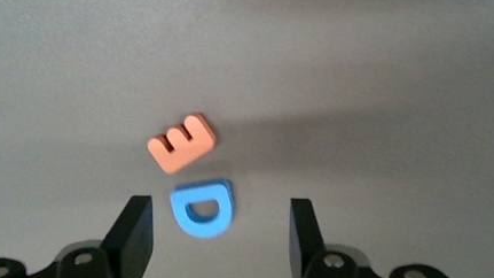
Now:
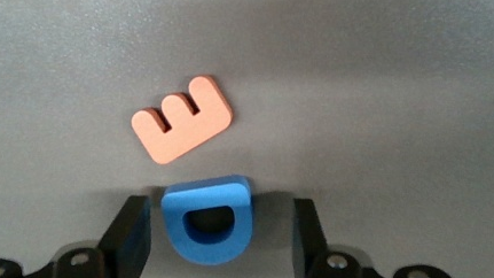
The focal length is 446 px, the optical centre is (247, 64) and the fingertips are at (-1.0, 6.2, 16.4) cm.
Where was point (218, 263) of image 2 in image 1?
[209, 236]
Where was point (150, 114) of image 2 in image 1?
[160, 140]
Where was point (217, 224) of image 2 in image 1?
[208, 211]
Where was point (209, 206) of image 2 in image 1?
[202, 199]
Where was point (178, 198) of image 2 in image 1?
[181, 194]
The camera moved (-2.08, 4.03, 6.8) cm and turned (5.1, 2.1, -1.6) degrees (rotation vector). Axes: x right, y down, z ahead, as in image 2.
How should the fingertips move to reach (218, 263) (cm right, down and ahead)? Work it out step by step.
Same point in image 1: (209, 236)
Lens distortion: small
Without the rotation = (209, 236) rotated by (-5.1, -2.1, 1.6) degrees = (185, 283)
Disparity in x = 185 - 218 = -33 px
Pixels from centre = 185 - 247 = -62 px
Depth = (focal length · move right - pixels from centre · move ahead) / disparity = (446 · (-2.08) - (-62) · 6.8) / (-33) = (-927.68 - (-421.6)) / (-33) = -506.08 / (-33) = 15.3 cm
Right of the camera = (x - centre x) · depth / focal length = (218 - 247) · 15.3 / 446 = -1.0 cm
Down from the camera = (y - centre y) · depth / focal length = (263 - 64) · 15.3 / 446 = 6.8 cm
Offset = (right, down, depth) - fingertips = (-1.0, 6.8, 15.3) - (-1.0, 6.2, 16.4) = (0.0, 0.6, -1.1) cm
Between the fingers? yes
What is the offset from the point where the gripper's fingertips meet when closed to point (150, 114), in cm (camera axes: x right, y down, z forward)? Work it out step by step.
Same point in image 1: (160, 140)
Lens distortion: small
Without the rotation = (160, 140) rotated by (-5.1, -2.1, 1.6) degrees = (138, 180)
Disparity in y = 180 - 114 = 66 px
Pixels from centre = 180 - 64 = 116 px
Depth = (focal length · move down - pixels from centre · move ahead) / disparity = (446 · 4.03 - 116 · 6.8) / 66 = (1797.38 - 788.8) / 66 = 1008.58 / 66 = 15.3 cm
Right of the camera = (x - centre x) · depth / focal length = (150 - 247) · 15.3 / 446 = -3.3 cm
Down from the camera = (y - centre y) · depth / focal length = (114 - 64) · 15.3 / 446 = 1.7 cm
Offset = (right, down, depth) - fingertips = (-3.3, 1.7, 15.3) - (-1.0, 6.2, 16.4) = (-2.3, -4.5, -1.1) cm
Between the fingers? no
